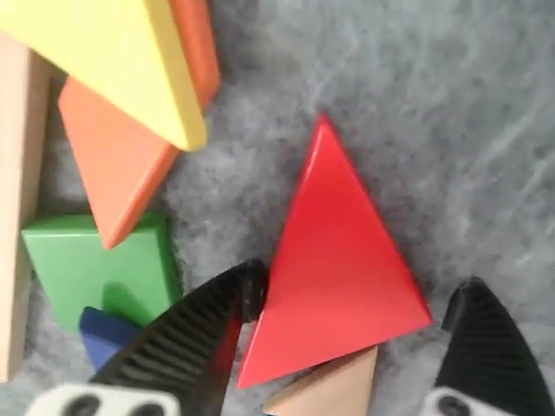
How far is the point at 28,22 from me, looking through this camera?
About 0.071 metres.
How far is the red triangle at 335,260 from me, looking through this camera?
About 0.105 metres.
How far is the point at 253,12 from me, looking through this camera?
About 0.082 metres.
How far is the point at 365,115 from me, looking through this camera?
About 0.090 metres.
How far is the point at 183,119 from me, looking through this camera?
About 0.070 metres.
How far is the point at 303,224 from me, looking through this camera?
About 0.101 metres.
